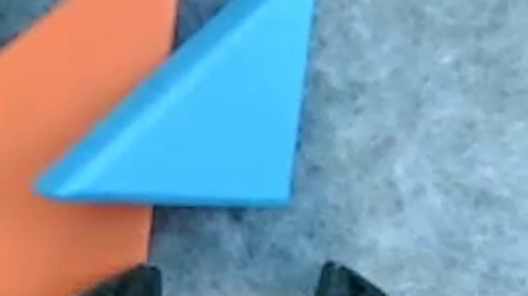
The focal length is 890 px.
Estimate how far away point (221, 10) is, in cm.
12.3
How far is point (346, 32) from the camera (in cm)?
12.4
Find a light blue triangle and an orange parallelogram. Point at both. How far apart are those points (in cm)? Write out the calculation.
Light blue triangle: pixel (205, 108), depth ~ 11.0 cm
Orange parallelogram: pixel (20, 138), depth ~ 11.6 cm
Offset in the image plane ~ 2.4 cm
Depth offset = 11.6 - 11.0 = 0.6 cm
Distance = sqrt(offset in the image plane**2 + depth offset**2) = sqrt(2.4**2 + 0.6**2) = 2.5 cm
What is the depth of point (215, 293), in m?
0.13
